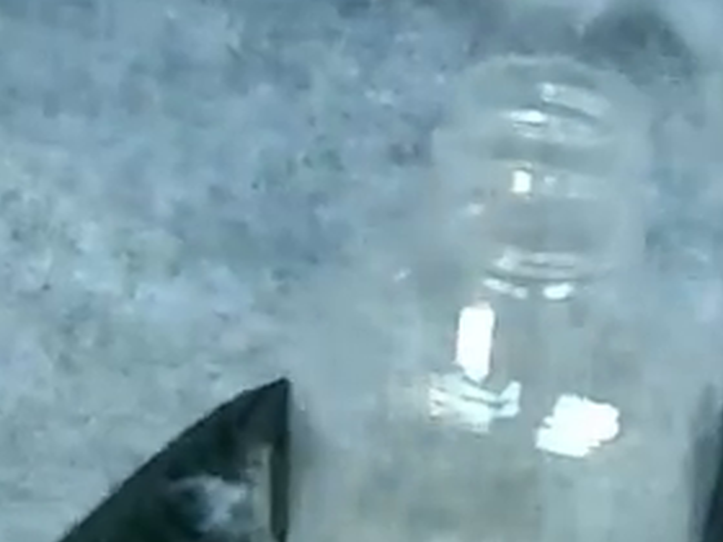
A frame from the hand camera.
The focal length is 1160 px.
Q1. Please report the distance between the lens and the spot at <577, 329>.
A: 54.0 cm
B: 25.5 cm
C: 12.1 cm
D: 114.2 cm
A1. C: 12.1 cm

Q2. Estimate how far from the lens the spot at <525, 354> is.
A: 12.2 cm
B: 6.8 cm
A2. A: 12.2 cm

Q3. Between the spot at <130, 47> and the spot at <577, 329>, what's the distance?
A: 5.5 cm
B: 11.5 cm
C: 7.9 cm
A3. A: 5.5 cm

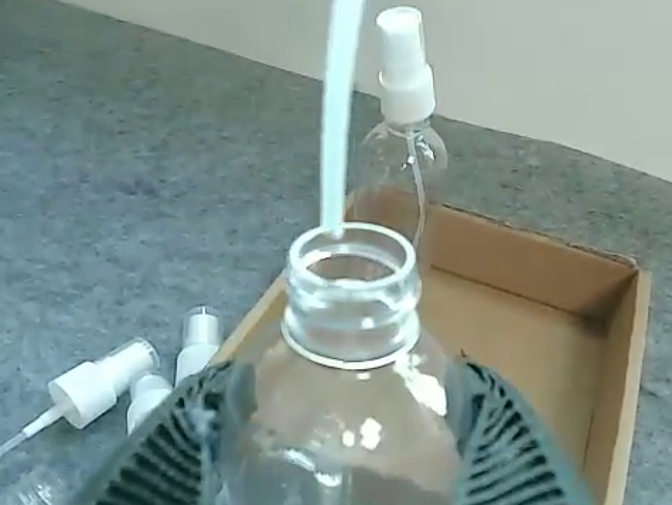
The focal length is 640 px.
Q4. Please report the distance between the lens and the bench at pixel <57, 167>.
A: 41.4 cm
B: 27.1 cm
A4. A: 41.4 cm

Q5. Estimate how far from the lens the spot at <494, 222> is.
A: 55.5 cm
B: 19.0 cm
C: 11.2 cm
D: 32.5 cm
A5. D: 32.5 cm

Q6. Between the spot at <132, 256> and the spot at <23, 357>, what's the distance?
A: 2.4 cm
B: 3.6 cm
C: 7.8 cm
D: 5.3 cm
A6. C: 7.8 cm

